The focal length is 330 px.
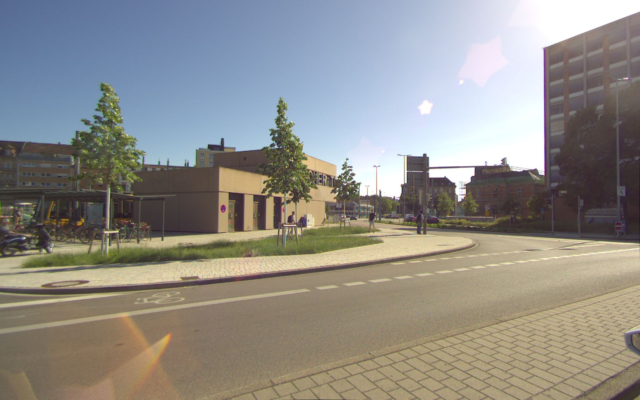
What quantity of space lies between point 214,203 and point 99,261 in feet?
43.1

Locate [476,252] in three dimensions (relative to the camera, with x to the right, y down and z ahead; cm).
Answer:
(561, 174, 1198)

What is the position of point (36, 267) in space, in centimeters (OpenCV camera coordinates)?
(-783, 170, 899)

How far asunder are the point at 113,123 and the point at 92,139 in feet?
4.17

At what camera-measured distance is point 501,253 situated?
462 inches

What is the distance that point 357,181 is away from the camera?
26.8 metres

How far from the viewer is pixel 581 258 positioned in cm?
1029

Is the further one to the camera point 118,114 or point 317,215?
point 317,215

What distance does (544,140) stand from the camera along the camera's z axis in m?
73.3

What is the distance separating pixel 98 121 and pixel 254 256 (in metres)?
7.24

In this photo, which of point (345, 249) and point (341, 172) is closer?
point (345, 249)

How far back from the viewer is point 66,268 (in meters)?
8.59

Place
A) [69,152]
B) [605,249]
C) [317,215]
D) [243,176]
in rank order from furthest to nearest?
[317,215] > [243,176] > [605,249] > [69,152]

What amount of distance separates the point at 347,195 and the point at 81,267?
1956 centimetres

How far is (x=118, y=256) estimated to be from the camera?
1061 cm

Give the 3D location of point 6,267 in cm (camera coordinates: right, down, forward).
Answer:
(-882, 174, 915)

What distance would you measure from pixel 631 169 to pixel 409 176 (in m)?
31.4

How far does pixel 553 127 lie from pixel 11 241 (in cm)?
8814

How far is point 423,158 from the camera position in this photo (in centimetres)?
2630

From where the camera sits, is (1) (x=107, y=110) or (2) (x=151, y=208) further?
(2) (x=151, y=208)

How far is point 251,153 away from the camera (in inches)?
1303

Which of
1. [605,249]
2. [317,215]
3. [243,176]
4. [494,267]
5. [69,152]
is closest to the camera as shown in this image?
[494,267]

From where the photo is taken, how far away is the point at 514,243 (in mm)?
15676
